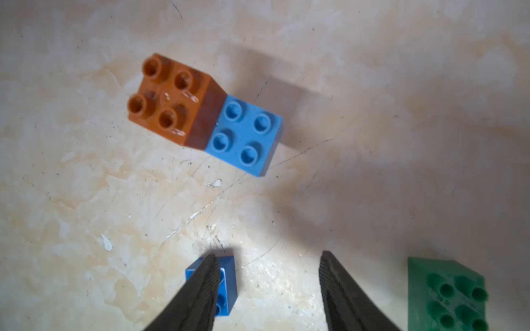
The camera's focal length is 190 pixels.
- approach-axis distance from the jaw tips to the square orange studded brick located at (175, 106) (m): 0.02
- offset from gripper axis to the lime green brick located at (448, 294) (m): 0.11 right, then 0.03 down
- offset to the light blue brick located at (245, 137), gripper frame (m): 0.01 left, then 0.06 up, then 0.03 forward
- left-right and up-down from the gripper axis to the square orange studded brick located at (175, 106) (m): 0.04 left, then 0.07 up
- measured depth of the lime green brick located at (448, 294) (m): 0.11
